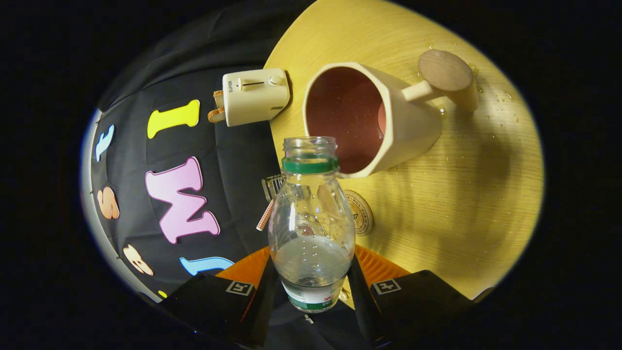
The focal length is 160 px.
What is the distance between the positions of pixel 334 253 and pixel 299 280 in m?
0.037

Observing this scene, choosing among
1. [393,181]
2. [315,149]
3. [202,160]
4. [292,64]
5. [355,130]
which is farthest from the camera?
[202,160]

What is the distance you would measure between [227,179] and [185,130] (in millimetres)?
345

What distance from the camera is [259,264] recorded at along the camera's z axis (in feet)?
0.331

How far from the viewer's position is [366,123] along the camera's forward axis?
0.152m

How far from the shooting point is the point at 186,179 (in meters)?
0.499

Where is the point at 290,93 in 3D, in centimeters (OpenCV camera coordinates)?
(-6.5, -26.2, 35.2)

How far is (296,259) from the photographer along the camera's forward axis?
91 mm

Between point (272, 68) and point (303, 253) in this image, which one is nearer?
point (303, 253)

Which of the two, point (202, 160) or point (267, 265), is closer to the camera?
point (267, 265)

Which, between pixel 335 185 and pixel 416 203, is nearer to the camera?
pixel 335 185

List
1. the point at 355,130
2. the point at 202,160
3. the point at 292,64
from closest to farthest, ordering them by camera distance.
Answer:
the point at 355,130 < the point at 292,64 < the point at 202,160

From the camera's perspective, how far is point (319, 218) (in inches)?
3.53

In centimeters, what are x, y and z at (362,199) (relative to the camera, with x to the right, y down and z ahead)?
(7.6, 3.3, 25.0)

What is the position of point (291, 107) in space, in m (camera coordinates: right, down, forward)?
(-0.063, -0.222, 0.371)

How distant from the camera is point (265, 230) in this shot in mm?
632

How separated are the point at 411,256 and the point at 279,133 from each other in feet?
1.694

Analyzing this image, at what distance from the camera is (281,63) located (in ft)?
1.103

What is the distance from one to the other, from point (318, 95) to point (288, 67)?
338 mm

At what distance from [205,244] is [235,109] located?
62.0cm

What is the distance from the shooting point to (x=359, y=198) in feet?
0.829

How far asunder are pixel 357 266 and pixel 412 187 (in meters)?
0.125

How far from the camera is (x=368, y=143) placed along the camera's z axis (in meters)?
0.153
